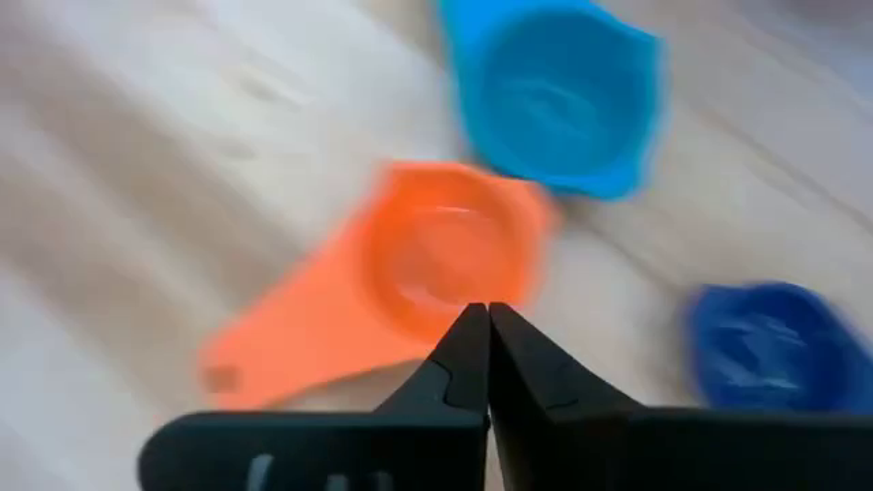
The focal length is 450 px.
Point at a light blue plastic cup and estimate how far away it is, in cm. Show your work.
Position in the image: (558, 93)
Opposite edges: (459, 100), (660, 100)
Apparent size = 660 - 459 = 201 px
True size ~ 6.9 cm
Depth = focal length * true size / apparent size = 450 * 6.9 / 201 = 15.4 cm
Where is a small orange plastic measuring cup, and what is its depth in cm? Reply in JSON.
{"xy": [408, 273], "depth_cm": 15.0}
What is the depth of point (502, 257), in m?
0.148
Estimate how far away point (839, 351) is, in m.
0.152
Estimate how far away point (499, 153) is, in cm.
15.2
